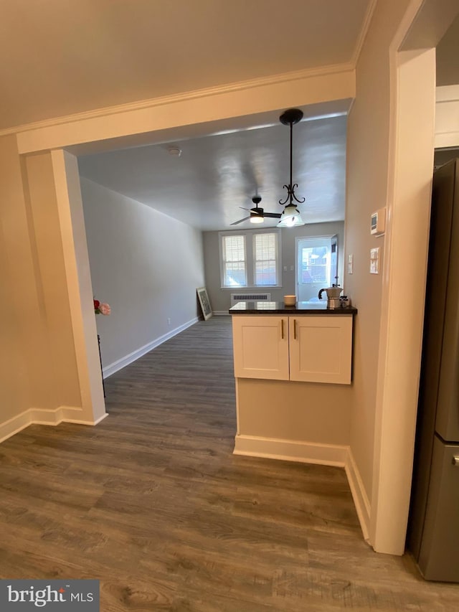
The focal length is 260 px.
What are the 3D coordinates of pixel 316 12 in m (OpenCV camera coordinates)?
(0.42, -1.42, 1.26)

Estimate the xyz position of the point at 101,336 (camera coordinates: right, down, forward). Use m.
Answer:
(-1.75, 0.42, 3.55)

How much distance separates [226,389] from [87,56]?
9.82 feet

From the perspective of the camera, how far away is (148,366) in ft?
12.9

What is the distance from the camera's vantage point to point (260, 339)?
1820 mm

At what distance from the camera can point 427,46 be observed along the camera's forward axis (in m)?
0.97

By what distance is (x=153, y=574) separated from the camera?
1.20 meters

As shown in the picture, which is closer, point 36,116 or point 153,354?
point 36,116

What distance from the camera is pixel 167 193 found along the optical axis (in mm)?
4117

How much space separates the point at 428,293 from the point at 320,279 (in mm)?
6688

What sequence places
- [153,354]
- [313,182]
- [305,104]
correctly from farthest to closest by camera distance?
1. [153,354]
2. [313,182]
3. [305,104]

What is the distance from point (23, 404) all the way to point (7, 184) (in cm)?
201

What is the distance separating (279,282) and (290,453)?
604cm

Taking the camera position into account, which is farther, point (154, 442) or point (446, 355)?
point (154, 442)

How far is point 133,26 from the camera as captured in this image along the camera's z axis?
4.32 ft

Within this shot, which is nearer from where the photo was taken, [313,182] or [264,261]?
[313,182]

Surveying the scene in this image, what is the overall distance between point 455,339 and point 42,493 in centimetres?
246

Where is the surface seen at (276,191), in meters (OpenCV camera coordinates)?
(0.76, -1.85, 4.22)

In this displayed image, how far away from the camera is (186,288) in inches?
262

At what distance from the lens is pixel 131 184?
12.0 ft

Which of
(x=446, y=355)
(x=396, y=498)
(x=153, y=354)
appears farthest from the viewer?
(x=153, y=354)

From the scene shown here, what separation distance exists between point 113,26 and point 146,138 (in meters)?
0.69

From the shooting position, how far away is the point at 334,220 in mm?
6875
